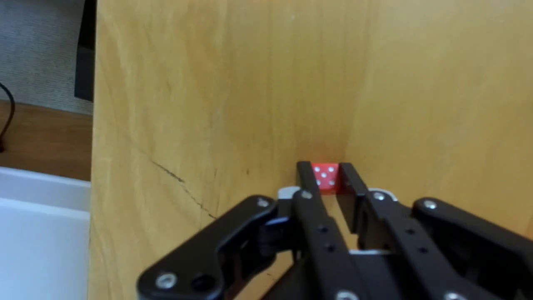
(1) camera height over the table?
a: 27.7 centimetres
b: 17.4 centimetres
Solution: b
